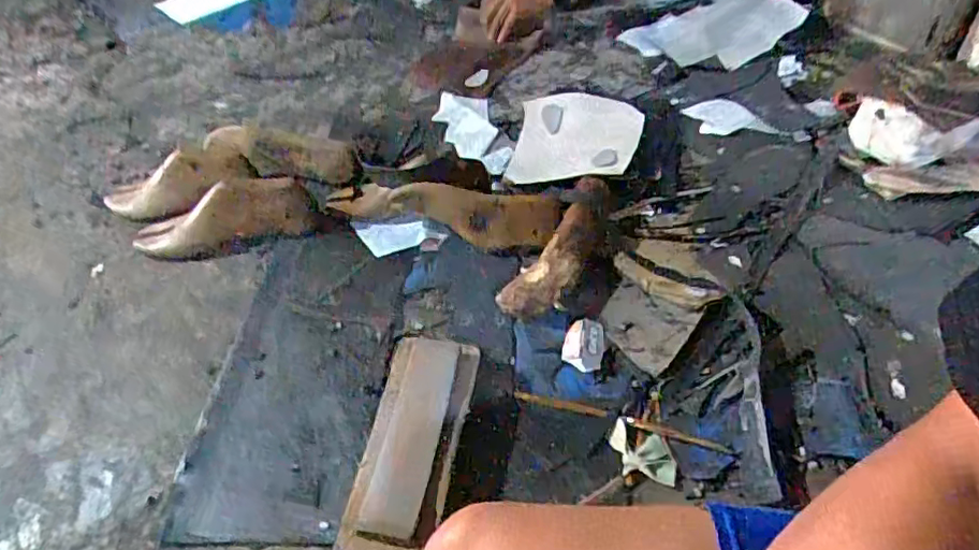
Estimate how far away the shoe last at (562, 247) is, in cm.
79.2
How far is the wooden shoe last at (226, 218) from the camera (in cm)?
85.5
